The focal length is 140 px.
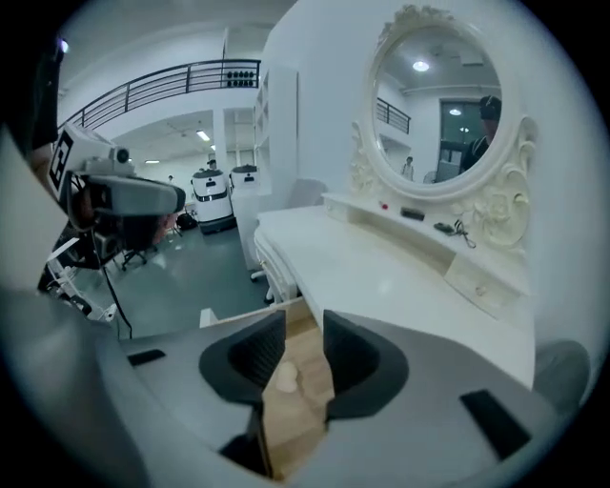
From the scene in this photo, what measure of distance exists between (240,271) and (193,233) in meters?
1.723

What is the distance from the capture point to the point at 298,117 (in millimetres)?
981

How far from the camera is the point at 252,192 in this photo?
4.511 ft

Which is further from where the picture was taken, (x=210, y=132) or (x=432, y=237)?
(x=210, y=132)

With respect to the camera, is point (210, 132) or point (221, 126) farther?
point (210, 132)

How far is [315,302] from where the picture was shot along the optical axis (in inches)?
9.21

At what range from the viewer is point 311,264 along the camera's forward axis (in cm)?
33.4

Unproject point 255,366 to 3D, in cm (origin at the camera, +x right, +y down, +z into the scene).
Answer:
(-3.0, 7.7, 7.1)

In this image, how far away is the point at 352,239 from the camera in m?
0.442

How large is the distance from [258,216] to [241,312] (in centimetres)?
79.4

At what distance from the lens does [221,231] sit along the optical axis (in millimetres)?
2399

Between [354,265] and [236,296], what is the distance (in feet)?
3.787

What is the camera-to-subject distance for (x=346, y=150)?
2.083 ft

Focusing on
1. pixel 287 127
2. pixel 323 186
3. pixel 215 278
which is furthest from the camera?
pixel 215 278

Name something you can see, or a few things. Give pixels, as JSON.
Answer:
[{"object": "oval mirror", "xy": [437, 106]}]

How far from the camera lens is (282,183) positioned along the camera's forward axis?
1217 millimetres

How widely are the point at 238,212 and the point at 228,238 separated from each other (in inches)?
46.20

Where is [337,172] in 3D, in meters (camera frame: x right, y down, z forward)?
(0.186, -0.384, 0.740)
